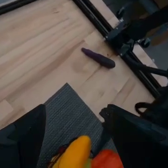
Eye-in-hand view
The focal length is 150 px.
Query: Are the gripper fingertips closer than 40 cm to the yellow fruit @ column 72, row 151? True or false?
Result: True.
